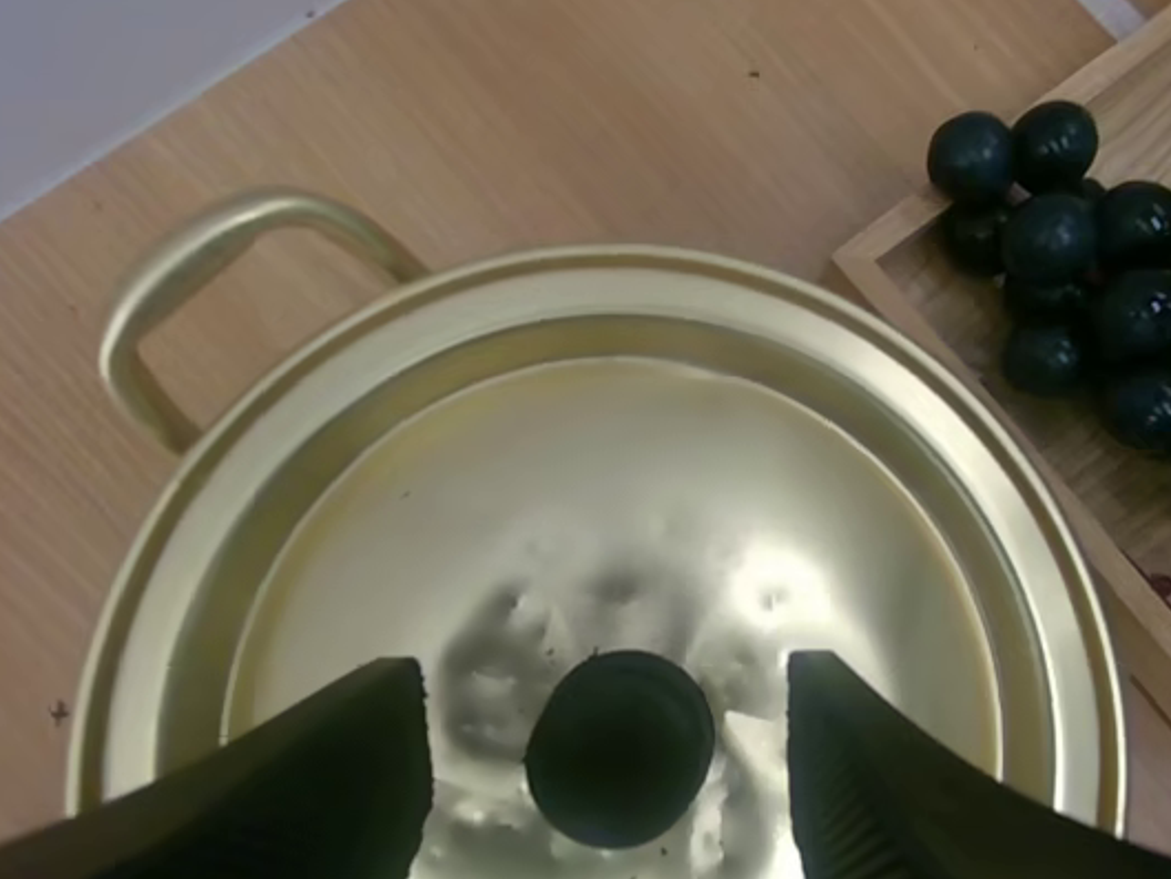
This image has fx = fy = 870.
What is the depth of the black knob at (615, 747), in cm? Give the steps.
Physical size ~ 2.5 cm
Opposite edges: (543, 711), (700, 789)
Size in the image = sqrt((700 - 543)**2 + (789 - 711)**2) = 175 px
Depth = focal length * physical size / size in the image = 870 * 2.5 / 175 = 12.4 cm
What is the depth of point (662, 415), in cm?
15.6
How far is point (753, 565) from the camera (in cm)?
15.0
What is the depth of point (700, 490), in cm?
15.3
